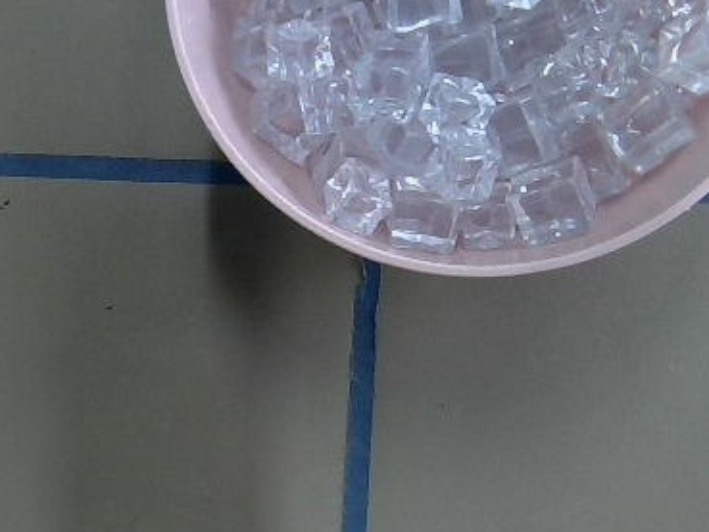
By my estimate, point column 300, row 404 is 37.4 centimeters from the camera.
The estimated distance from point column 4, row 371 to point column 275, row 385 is 11.9 centimeters.
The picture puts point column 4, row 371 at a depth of 37.4 centimeters.
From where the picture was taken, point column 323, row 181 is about 32.7 centimeters away.
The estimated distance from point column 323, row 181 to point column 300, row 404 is 10.2 centimeters.
